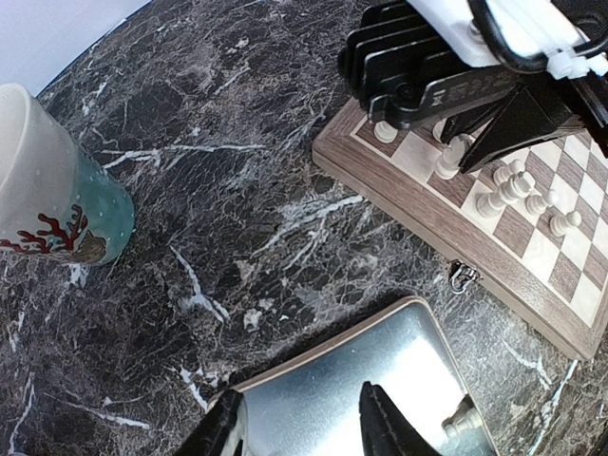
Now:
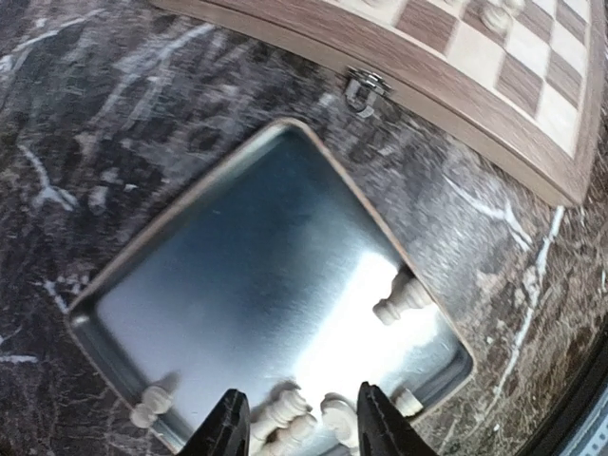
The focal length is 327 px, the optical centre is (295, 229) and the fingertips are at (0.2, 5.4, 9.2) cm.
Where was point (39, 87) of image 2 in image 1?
[194, 199]
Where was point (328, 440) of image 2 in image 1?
out of view
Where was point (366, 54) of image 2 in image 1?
[472, 256]
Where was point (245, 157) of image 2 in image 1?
[383, 319]
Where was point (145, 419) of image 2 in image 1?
out of view
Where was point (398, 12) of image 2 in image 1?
[497, 222]
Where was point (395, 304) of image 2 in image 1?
[459, 424]
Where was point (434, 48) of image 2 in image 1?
[515, 252]
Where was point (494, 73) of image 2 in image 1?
[549, 269]
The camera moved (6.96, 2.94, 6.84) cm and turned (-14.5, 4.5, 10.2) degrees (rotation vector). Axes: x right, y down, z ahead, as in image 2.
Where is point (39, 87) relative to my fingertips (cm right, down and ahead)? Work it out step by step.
Match in image 1: (194, 199)
Lens distortion: too large to triangulate
Estimated depth ≈ 15.9 cm
Right of the camera ≈ -17.4 cm
Down from the camera ≈ -9.6 cm
From the fingertips = (right, down, depth) - fingertips = (-17.4, -9.6, 15.9) - (0.2, 5.4, 9.2) = (-17.6, -15.0, 6.7) cm
Is that point where the fingertips would close? no
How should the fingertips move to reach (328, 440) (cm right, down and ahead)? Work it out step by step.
Match in image 1: out of view, so can't triangulate
Estimated depth ≈ 16.0 cm
Right of the camera ≈ 1.9 cm
Down from the camera ≈ 12.1 cm
From the fingertips = (right, down, depth) - fingertips = (1.9, 12.1, 16.0) - (0.2, 5.4, 9.2) = (1.7, 6.7, 6.8) cm
Is that point where the fingertips would close? no
